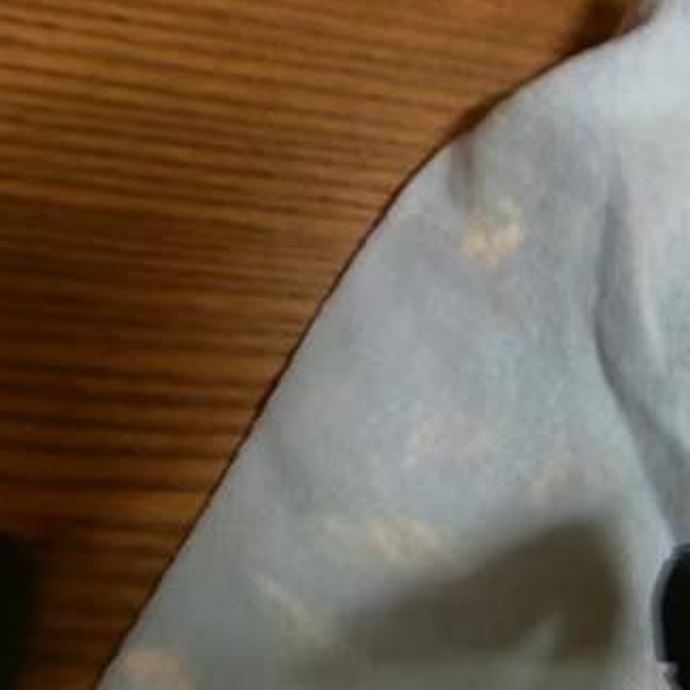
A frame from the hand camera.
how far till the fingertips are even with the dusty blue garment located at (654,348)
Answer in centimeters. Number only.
2.5
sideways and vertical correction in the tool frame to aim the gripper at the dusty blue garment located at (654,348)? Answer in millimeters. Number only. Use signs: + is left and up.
(-48, 21)
